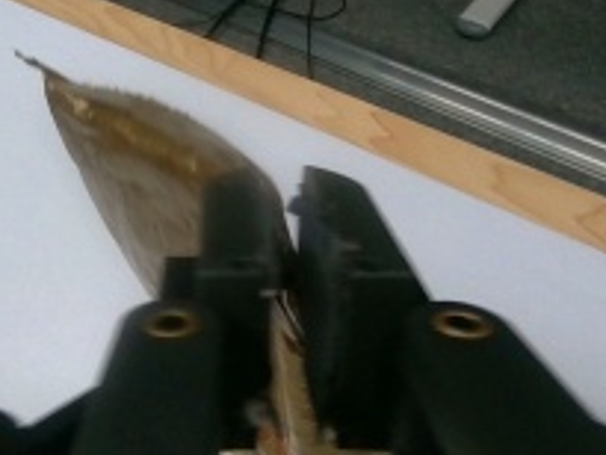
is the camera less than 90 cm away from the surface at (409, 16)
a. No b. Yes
a. No
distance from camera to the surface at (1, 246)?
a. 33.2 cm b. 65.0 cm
a. 33.2 cm
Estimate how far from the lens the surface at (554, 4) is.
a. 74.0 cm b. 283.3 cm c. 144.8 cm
c. 144.8 cm
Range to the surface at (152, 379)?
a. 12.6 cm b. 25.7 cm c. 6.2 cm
c. 6.2 cm
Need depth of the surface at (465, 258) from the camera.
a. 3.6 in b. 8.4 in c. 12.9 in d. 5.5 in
c. 12.9 in
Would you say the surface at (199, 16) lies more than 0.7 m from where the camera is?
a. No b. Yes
b. Yes
